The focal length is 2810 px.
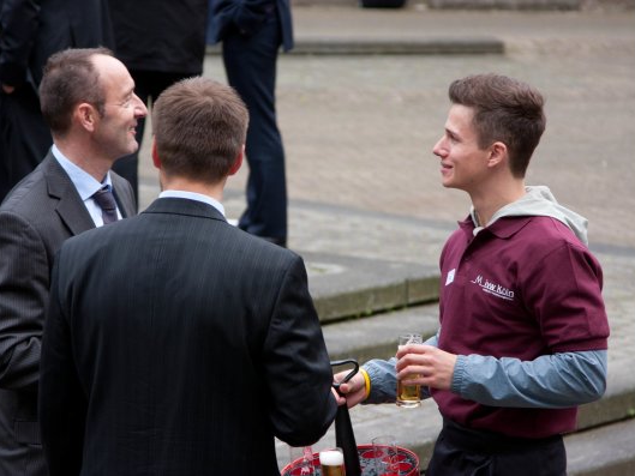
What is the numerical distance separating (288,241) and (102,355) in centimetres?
1137

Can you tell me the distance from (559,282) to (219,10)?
9.03 metres

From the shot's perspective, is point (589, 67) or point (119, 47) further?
point (589, 67)

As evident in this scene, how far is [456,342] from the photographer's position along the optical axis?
23.7ft

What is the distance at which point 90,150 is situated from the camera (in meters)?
7.87

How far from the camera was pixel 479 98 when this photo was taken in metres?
7.07

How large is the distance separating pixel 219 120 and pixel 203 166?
11cm

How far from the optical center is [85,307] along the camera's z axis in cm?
611

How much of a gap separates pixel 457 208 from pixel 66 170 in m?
13.9

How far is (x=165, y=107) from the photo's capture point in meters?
6.25

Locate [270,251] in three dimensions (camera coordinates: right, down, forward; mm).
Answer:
(-100, 28, 6011)

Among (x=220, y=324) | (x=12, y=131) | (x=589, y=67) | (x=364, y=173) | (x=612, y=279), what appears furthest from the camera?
(x=589, y=67)

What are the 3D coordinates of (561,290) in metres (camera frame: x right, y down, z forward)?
(0.58, 0.13, 6.72)

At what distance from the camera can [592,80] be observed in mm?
37394

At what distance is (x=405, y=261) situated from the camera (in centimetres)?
1615

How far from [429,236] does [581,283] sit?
11.4m

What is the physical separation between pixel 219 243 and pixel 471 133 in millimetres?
1265

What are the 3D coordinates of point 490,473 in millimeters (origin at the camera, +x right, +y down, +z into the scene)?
(440, 599, 7166)

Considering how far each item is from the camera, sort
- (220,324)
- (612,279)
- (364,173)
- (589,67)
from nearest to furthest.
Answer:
1. (220,324)
2. (612,279)
3. (364,173)
4. (589,67)

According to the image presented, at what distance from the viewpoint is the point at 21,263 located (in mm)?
7163

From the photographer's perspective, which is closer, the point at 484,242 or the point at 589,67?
the point at 484,242

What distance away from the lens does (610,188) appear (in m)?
23.6
